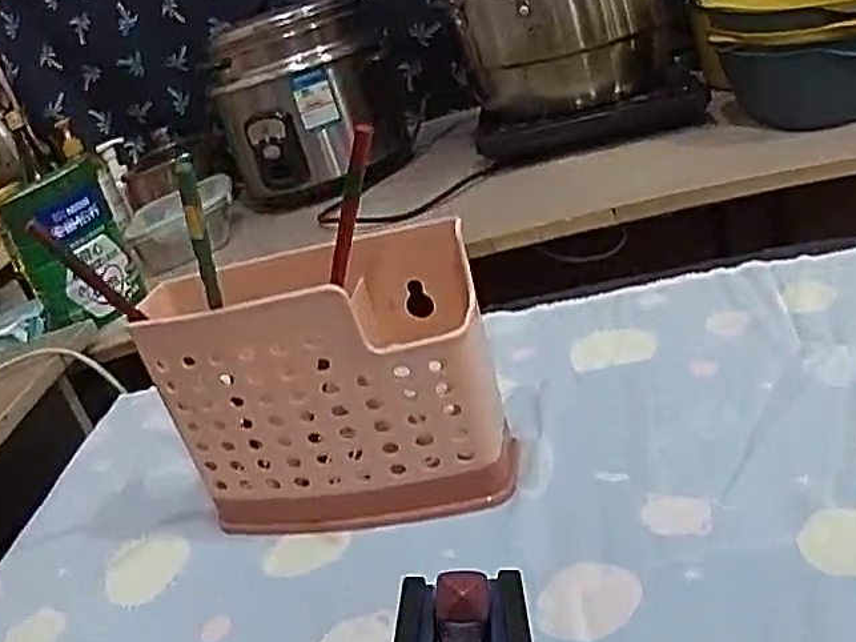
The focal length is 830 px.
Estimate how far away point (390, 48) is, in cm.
125.2
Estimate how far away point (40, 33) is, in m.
1.227
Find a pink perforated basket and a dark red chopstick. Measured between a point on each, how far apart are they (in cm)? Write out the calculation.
Pink perforated basket: at (322, 409), depth ~ 42.9 cm
Dark red chopstick: at (360, 151), depth ~ 35.4 cm
Difference in the image plane ~ 11.9 cm
Depth difference = 42.9 - 35.4 = 7.5 cm
Distance = sqrt(difference in the image plane**2 + depth difference**2) = sqrt(11.9**2 + 7.5**2) = 14.1 cm
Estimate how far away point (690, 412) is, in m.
0.470
